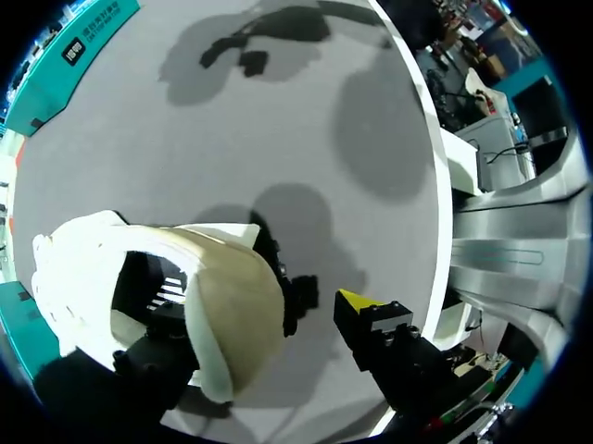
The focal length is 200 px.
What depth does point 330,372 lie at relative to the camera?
165mm

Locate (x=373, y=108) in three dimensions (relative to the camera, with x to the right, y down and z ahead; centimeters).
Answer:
(9.8, -12.8, 18.4)

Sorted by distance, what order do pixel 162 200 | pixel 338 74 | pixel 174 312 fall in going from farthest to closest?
pixel 338 74
pixel 162 200
pixel 174 312

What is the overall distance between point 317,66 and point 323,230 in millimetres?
192

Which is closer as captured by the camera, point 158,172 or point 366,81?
point 158,172

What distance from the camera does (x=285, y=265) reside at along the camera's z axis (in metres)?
0.164

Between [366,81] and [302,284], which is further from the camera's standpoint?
[366,81]

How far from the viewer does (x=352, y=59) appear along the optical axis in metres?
0.185

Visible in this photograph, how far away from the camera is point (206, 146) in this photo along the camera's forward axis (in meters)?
0.160

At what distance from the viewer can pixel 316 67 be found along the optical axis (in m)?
0.178

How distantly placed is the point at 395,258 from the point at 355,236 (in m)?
0.055

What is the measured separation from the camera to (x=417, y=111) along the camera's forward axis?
0.194 m

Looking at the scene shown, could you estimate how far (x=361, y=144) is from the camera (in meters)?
0.178

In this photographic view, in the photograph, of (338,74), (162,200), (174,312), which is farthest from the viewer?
(338,74)

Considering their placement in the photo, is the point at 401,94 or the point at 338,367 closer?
the point at 338,367

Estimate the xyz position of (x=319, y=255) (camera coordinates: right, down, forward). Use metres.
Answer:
(0.027, 0.031, 0.168)

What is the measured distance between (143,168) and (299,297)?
19.5cm

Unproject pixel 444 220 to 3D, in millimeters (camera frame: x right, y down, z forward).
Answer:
(202, 1, 195)

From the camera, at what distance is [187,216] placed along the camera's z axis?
15.6cm

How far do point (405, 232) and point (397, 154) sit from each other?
0.085 meters

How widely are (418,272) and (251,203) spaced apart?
0.195 metres

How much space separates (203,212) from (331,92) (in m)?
0.179

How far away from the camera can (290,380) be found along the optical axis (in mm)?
159
